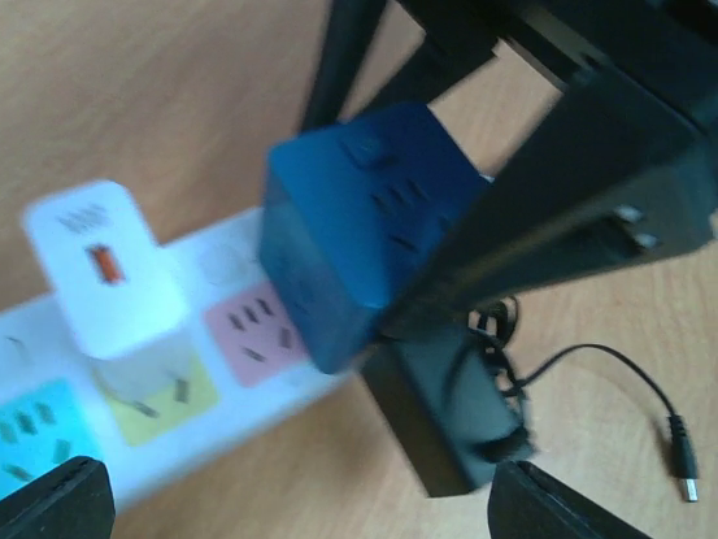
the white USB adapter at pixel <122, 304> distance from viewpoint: 5.1 inches
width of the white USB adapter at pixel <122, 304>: 1.1 inches
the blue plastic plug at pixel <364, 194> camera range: 5.7 inches
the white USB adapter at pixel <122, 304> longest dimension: 2.6 inches
